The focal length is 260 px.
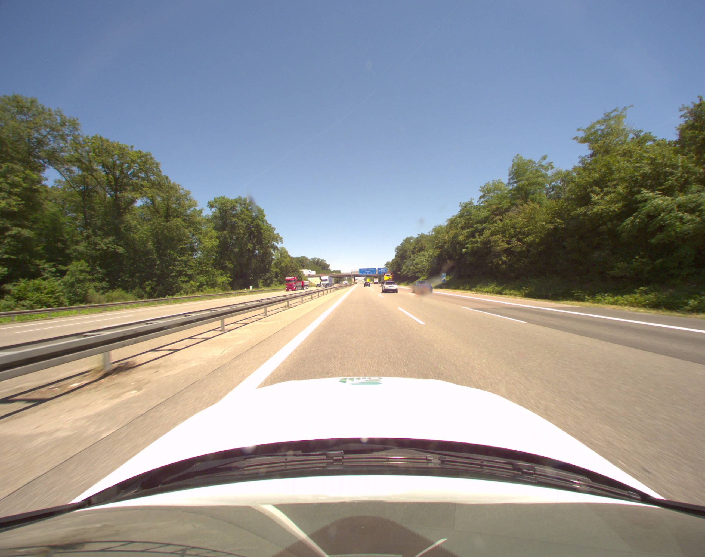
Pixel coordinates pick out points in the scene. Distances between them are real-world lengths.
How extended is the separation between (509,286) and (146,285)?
55481 millimetres

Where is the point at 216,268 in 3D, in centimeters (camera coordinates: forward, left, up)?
(7826, 4192, 243)

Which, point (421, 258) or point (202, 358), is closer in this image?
point (202, 358)

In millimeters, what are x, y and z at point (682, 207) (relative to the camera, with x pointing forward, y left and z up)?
(14435, -17799, 3727)

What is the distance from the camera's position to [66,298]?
35.0 meters

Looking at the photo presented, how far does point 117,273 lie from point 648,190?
213 ft

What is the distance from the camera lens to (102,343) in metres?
4.39

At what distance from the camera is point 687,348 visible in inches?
226

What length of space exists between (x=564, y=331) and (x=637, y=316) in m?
5.98

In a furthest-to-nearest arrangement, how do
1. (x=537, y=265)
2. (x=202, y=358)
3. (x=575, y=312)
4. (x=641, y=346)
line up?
(x=537, y=265)
(x=575, y=312)
(x=641, y=346)
(x=202, y=358)

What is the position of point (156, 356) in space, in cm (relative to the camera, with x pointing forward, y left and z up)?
(598, 456, -178)

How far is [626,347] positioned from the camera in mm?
5860

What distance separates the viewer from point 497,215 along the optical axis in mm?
39731

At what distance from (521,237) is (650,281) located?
1301cm

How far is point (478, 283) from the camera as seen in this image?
121 feet

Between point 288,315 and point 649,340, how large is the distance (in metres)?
12.2

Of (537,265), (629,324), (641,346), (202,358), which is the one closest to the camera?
(202,358)

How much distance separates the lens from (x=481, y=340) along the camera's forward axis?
6657mm

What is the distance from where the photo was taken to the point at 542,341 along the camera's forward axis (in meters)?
6.52

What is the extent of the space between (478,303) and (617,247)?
441 inches

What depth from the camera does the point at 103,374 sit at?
15.0 feet

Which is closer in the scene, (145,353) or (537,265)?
(145,353)

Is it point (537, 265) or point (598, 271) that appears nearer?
point (598, 271)
